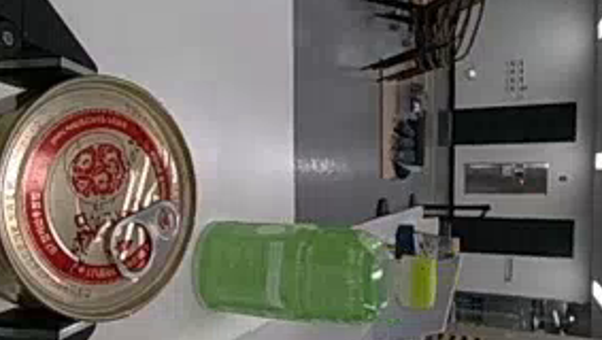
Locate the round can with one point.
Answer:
(98,200)

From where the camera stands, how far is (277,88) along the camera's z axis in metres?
0.435

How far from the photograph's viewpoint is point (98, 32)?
0.784 ft

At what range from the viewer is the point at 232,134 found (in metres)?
0.361

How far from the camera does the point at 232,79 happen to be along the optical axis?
36.3 centimetres

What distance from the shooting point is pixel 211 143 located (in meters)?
0.333

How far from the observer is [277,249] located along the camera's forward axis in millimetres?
284

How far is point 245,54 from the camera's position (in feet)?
1.257

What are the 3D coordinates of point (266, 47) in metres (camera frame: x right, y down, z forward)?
(-0.031, -0.109, 0.418)

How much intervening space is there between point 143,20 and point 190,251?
148 mm

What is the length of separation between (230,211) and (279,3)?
212mm

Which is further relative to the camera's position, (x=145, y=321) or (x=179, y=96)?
(x=179, y=96)

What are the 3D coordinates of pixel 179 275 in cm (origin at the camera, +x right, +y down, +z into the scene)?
(-7.9, 6.8, 29.3)

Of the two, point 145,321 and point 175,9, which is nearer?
point 145,321

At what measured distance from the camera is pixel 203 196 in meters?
0.321

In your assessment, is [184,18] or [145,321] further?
[184,18]

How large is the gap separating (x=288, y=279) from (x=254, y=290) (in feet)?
0.082
